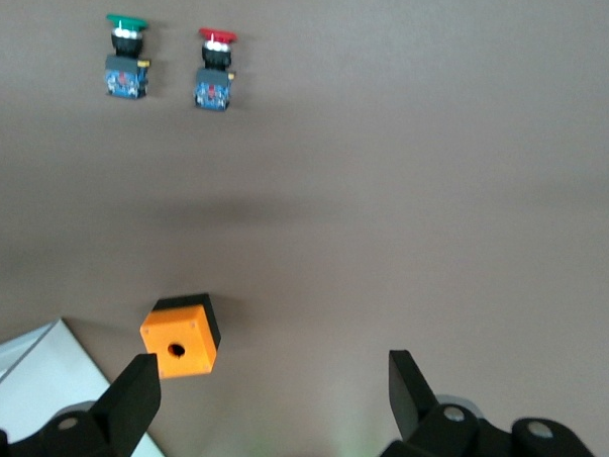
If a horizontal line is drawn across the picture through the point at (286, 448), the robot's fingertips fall above it.
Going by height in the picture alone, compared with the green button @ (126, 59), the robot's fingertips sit lower.
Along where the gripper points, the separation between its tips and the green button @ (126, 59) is 26.0 cm.
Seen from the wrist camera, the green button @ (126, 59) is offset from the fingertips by 16.5 cm to the left.
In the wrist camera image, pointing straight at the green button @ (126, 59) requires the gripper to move up.
